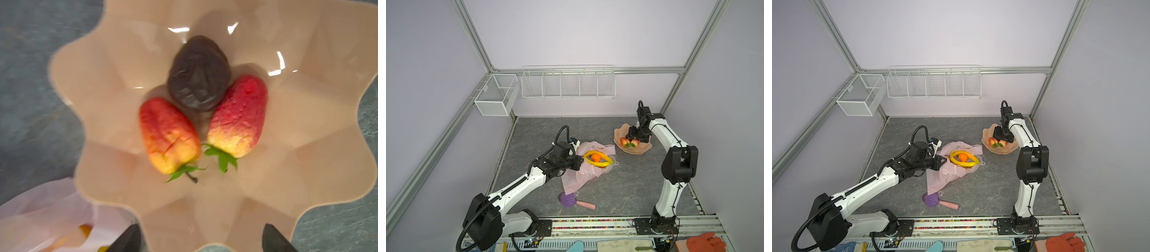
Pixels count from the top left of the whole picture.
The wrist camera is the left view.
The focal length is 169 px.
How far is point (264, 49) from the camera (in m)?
0.155
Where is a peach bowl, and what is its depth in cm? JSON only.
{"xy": [322, 124], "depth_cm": 14.7}
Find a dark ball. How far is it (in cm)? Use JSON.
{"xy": [198, 74], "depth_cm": 13.3}
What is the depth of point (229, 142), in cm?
14.9
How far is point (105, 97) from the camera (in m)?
0.159
